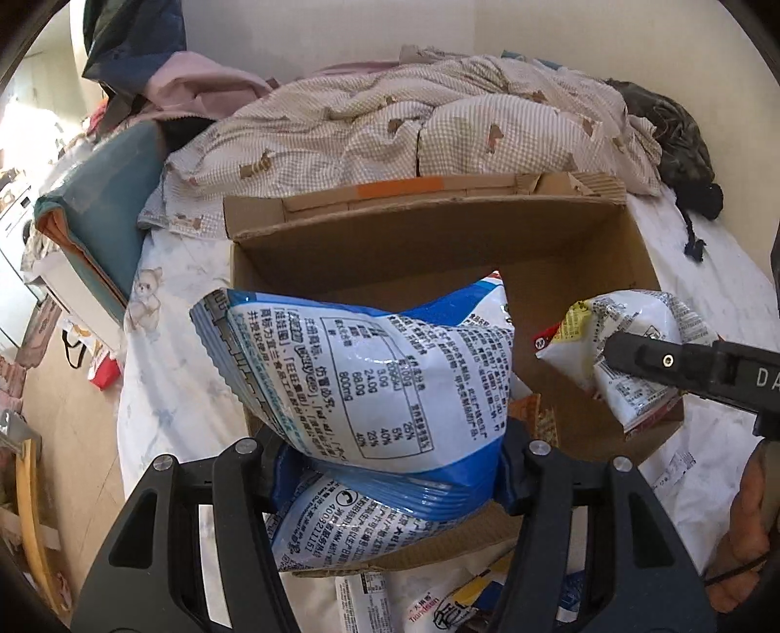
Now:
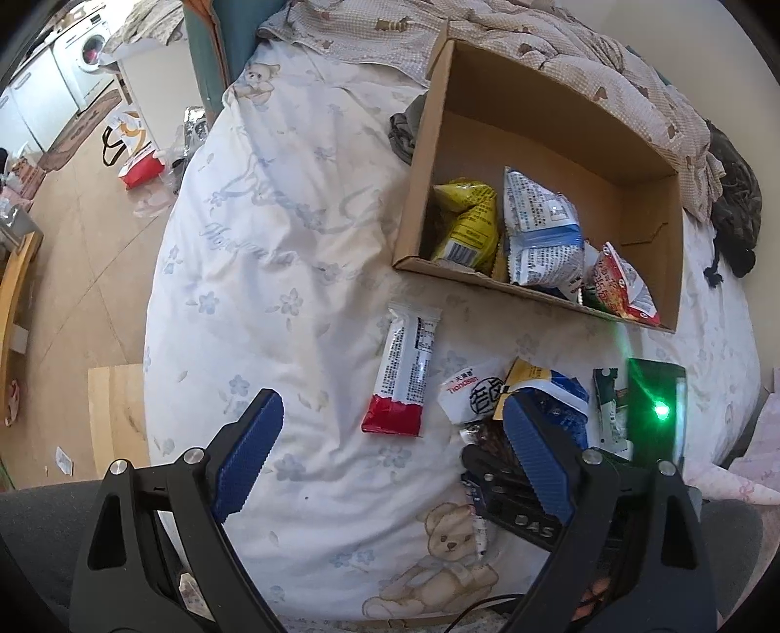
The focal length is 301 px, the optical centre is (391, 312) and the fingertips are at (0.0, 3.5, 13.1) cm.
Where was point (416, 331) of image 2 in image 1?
[360, 579]
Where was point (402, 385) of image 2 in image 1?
[364, 627]
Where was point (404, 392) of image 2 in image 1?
[369, 630]
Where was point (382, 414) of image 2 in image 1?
out of view
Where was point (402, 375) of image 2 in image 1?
[361, 619]
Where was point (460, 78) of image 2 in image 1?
[279, 267]
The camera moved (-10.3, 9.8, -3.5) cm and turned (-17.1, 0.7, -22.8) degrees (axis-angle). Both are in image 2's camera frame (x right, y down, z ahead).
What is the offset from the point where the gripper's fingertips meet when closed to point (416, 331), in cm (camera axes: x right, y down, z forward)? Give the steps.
Match in image 1: (360, 579)
Lens distortion: too large to triangulate
Depth ≈ 22.5 cm
Right of the camera = (x − centre x) × depth / focal length = (416 − 391) × 22.5 / 301 = 1.9 cm
Down from the camera = (y − centre y) × depth / focal length = (331 − 312) × 22.5 / 301 = 1.4 cm
From the fingertips = (right, down, depth) − fingertips = (1.9, 1.4, 22.5) − (0.0, 3.5, 13.1) = (1.9, -2.1, 9.4) cm
Between the fingers? no
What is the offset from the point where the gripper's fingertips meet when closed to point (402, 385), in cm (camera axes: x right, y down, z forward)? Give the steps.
Match in image 1: (364, 627)
Lens distortion: too large to triangulate
Depth ≈ 20.7 cm
Right of the camera ≈ 0.7 cm
Down from the camera ≈ 5.2 cm
From the fingertips = (right, down, depth) − fingertips = (0.7, 5.2, 20.7) − (0.0, 3.5, 13.1) = (0.7, 1.7, 7.6) cm
Between the fingers? no
